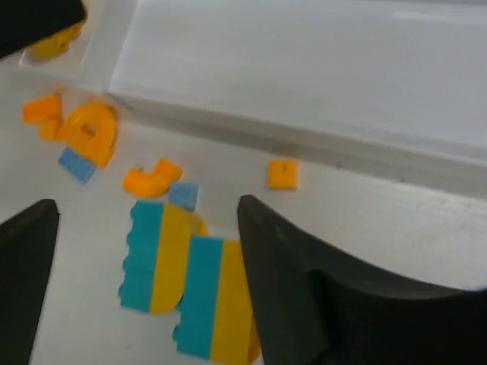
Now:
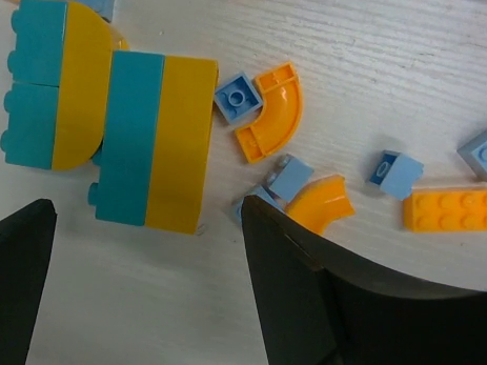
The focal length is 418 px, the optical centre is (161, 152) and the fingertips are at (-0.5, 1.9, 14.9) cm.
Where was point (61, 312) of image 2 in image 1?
out of view
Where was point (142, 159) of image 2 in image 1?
[209, 309]
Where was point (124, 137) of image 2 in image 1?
[197, 293]
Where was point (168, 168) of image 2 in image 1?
[226, 319]
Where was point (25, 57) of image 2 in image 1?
[137, 237]
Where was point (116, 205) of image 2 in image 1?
[191, 342]
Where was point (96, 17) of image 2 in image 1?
[180, 213]
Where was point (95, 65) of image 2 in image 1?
[179, 245]
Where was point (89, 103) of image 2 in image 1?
[175, 269]
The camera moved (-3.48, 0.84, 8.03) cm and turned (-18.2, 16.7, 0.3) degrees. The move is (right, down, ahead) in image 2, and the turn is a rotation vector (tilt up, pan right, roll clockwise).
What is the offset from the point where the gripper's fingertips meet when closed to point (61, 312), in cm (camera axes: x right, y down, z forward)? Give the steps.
Match in image 1: out of view, so can't triangulate
Depth by eye ≈ 19.5 cm
Right of the camera = (x - centre x) × depth / focal length = (61 - 161) × 19.5 / 418 = -4.7 cm
Down from the camera = (y - centre y) × depth / focal length = (312 - 152) × 19.5 / 418 = 7.5 cm
From the fingertips = (right, down, depth) - fingertips = (-4.7, 7.5, 19.5) - (-0.5, 1.9, 14.9) = (-4.2, 5.6, 4.6) cm
Between the fingers? no
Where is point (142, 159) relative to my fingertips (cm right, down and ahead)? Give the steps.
Match in image 1: (209, 309)
Lens distortion: small
Without the rotation = (209, 309) rotated by (18.2, -16.7, -0.3) degrees = (86, 169)
Disparity in x = 86 - 142 = -56 px
Pixels from centre = 86 - 161 = -75 px
Depth = (focal length × move right - pixels from centre × move ahead) / disparity = (418 × (-3.48) - (-75) × 8.03) / (-56) = (-1454.64 - (-602.25)) / (-56) = -852.39 / (-56) = 15.2 cm
Right of the camera = (x - centre x) × depth / focal length = (142 - 161) × 15.2 / 418 = -0.7 cm
Down from the camera = (y - centre y) × depth / focal length = (159 - 152) × 15.2 / 418 = 0.3 cm
From the fingertips = (right, down, depth) - fingertips = (-0.7, 0.3, 15.2) - (-0.5, 1.9, 14.9) = (-0.2, -1.6, 0.3) cm
Between the fingers? maybe
